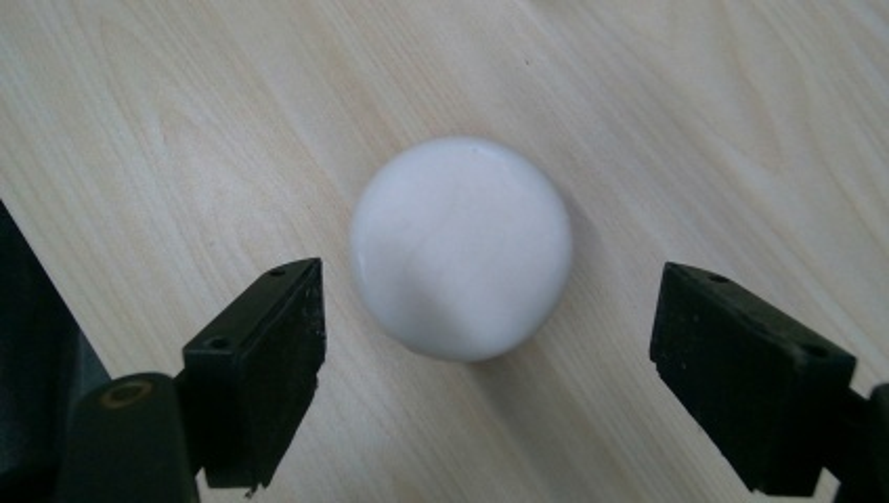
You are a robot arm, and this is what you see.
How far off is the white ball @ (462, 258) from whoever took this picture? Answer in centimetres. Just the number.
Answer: 12
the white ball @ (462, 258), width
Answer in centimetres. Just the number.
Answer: 6
